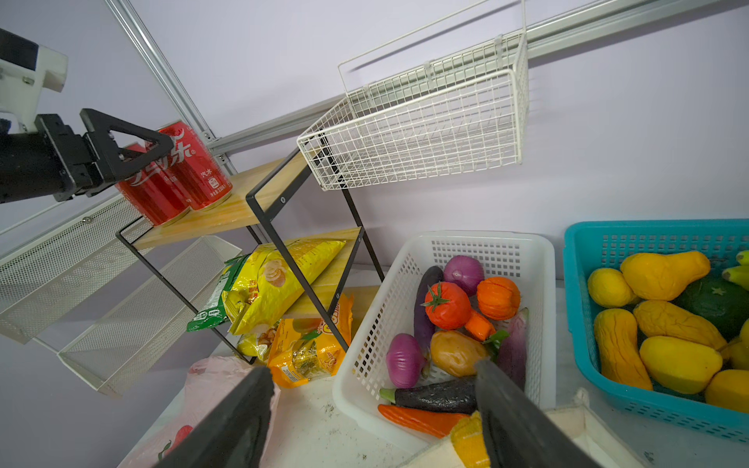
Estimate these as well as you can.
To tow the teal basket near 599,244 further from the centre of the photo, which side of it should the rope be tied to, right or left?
right

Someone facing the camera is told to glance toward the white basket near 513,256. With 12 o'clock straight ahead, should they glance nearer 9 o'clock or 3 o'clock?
9 o'clock

